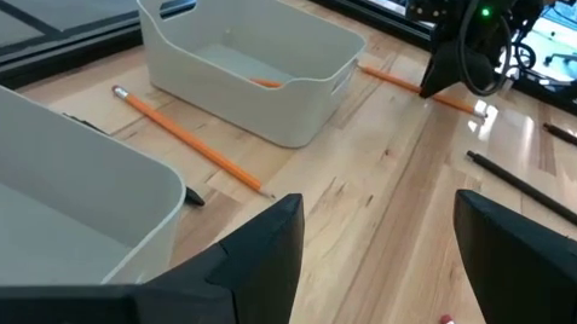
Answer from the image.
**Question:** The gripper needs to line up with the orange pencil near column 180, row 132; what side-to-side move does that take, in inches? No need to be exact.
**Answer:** That's 6 in to the left.

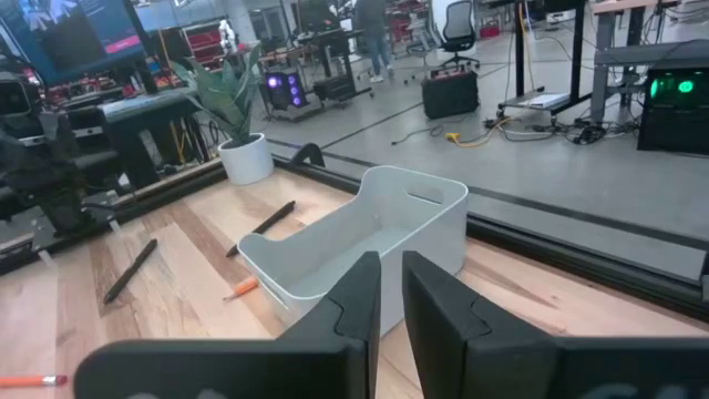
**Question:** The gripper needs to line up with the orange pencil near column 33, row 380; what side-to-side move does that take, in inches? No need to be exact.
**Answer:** That's 13 in to the left.

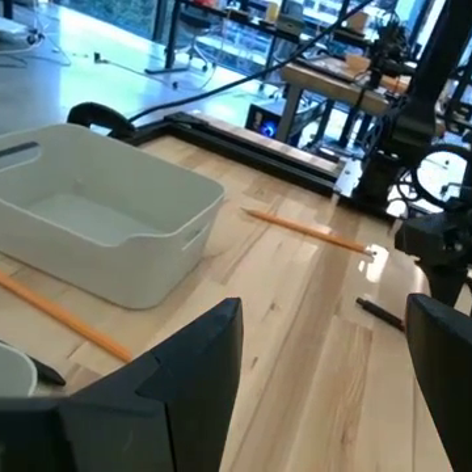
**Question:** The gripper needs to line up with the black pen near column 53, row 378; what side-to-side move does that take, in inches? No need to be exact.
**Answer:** That's 6 in to the left.

